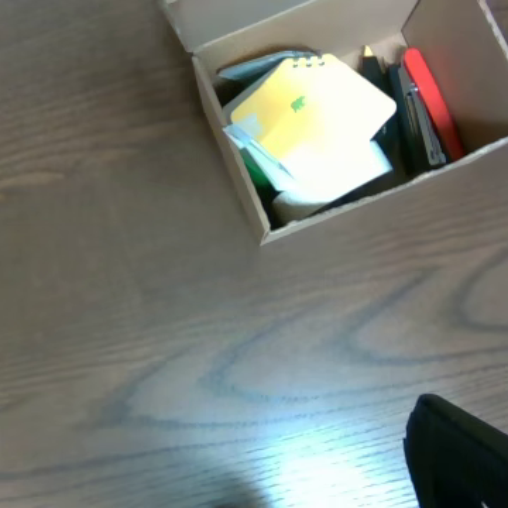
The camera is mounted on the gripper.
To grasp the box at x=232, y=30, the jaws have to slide right.
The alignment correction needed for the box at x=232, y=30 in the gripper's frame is 28 mm right and 73 mm up.
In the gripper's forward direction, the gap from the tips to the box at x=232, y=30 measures 280 mm.
